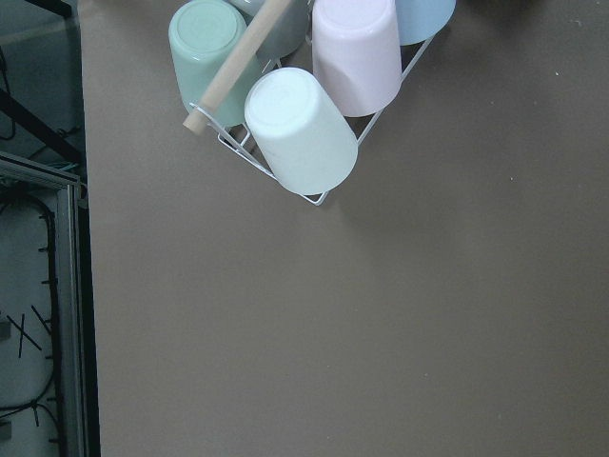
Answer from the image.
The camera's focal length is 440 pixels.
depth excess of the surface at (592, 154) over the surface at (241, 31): 0.090 metres.
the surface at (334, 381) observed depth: 0.435 metres.
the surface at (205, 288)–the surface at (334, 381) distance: 0.164 metres.
